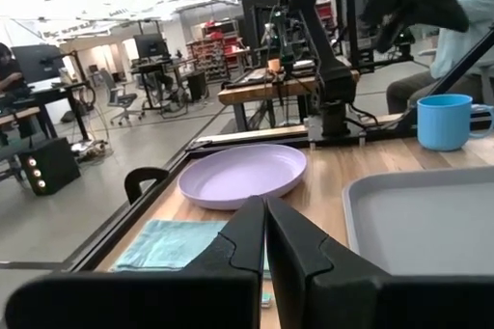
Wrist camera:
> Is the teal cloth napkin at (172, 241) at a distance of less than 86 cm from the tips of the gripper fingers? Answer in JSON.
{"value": true}
